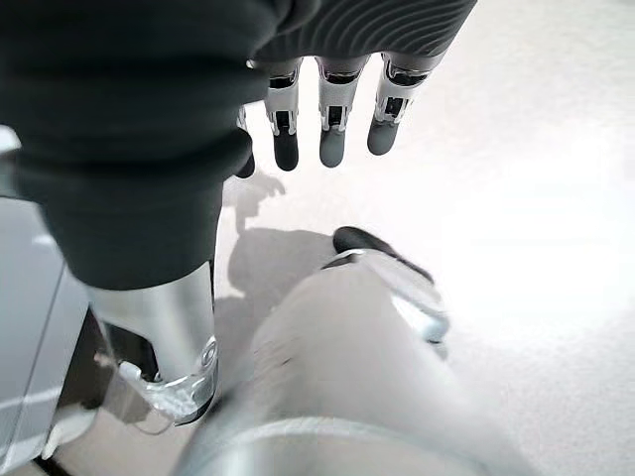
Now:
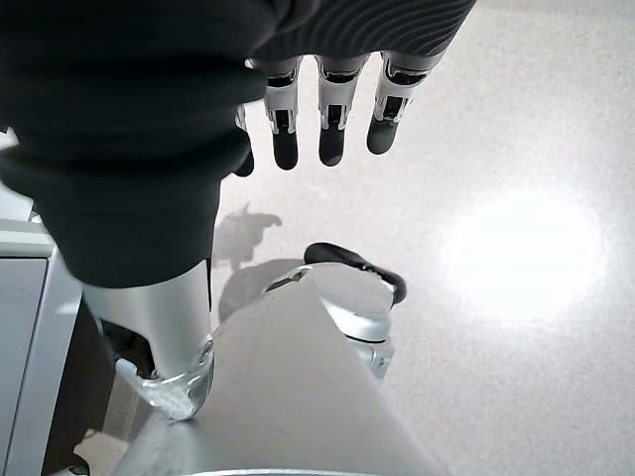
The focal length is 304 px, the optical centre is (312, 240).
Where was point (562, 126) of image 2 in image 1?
[626, 139]
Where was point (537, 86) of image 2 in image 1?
[609, 91]
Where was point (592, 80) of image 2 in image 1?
out of view
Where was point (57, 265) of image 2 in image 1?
hidden
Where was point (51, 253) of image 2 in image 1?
hidden
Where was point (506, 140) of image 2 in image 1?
[564, 145]
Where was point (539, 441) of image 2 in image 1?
[530, 448]
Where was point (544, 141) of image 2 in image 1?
[604, 152]
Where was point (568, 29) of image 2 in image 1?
out of view
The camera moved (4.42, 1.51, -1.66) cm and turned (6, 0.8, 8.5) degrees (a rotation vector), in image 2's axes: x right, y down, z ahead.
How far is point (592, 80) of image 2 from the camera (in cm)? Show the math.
Same point in image 1: out of view, so can't triangulate
Estimated depth ≈ 55.6 cm
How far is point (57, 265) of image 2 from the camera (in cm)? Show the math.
Same point in image 1: hidden, so can't triangulate
Estimated depth ≈ 53.1 cm
